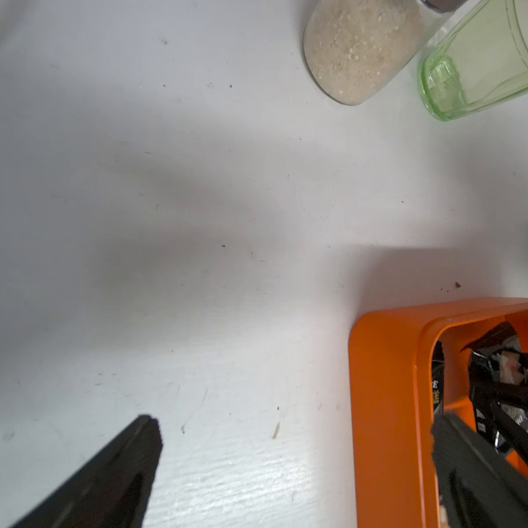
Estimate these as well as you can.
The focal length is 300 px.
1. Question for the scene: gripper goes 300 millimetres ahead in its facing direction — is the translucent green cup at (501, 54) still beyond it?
no
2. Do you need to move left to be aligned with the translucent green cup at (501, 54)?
no
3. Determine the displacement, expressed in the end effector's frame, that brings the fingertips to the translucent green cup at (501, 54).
133 millimetres right / 112 millimetres up / 166 millimetres forward
